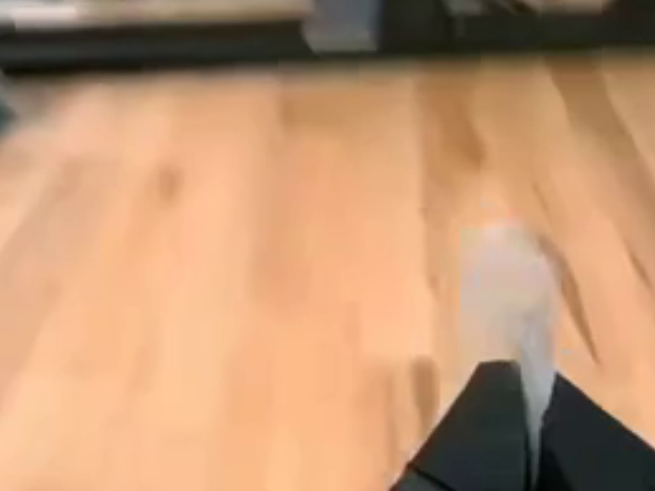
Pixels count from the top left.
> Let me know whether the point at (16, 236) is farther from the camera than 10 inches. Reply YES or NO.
YES
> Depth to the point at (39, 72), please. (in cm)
I'd say 64.2 centimetres.
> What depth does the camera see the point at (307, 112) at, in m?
Around 0.562 metres.
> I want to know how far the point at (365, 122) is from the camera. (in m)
Somewhere near 0.541 metres.
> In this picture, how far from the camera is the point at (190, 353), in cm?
Roughly 37.1 centimetres.
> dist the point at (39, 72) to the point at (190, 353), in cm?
Around 35.6 centimetres, point to point.
